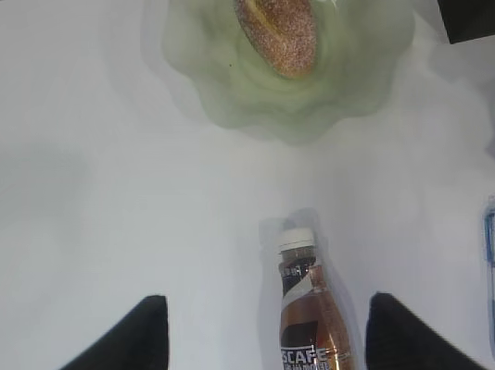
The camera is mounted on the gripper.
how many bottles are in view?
There is one bottle.
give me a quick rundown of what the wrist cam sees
A pale surface with a brown bottle lying or standing near the bottom and a green wavy-edged bowl at the top holding a brownish oval item. There's a black object in the top right corner and something blue at the right edge. Two dark gripper fingers show at the bottom.
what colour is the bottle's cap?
white
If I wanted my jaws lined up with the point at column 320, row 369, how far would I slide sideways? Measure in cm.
4.4 centimeters to the right.
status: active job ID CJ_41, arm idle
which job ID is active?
The active job ID is CJ_41.
